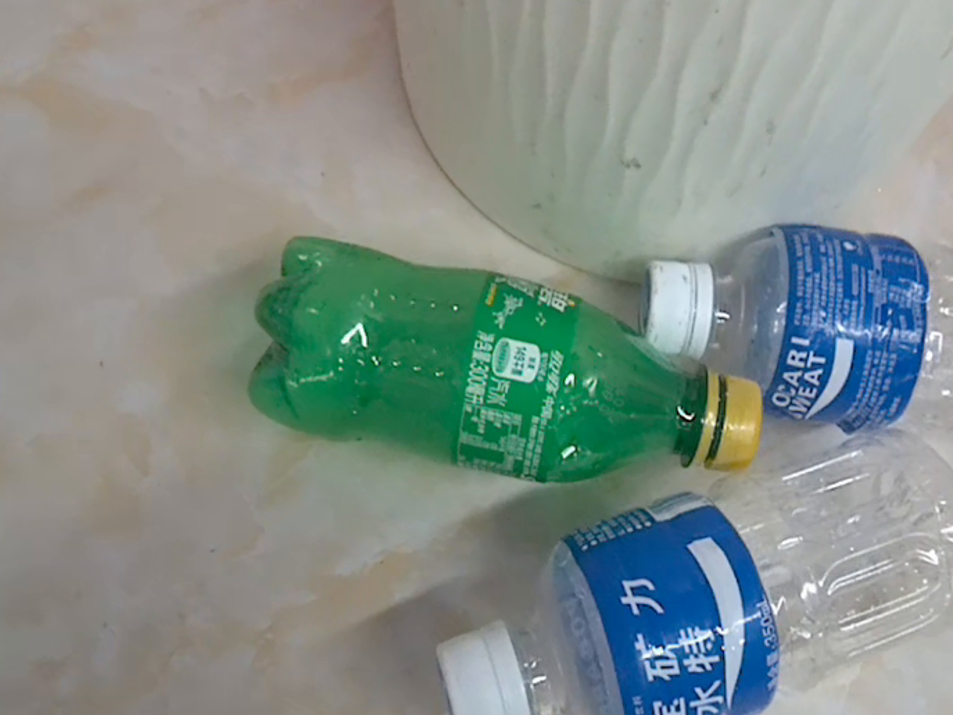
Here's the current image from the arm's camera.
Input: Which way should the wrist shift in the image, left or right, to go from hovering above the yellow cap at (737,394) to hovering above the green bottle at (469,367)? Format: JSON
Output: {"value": "left"}
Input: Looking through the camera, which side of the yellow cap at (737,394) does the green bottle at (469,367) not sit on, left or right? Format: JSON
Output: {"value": "right"}
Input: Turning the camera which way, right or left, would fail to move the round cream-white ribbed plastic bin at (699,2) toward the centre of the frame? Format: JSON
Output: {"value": "left"}
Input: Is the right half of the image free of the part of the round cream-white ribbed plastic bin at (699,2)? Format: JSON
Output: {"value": "no"}
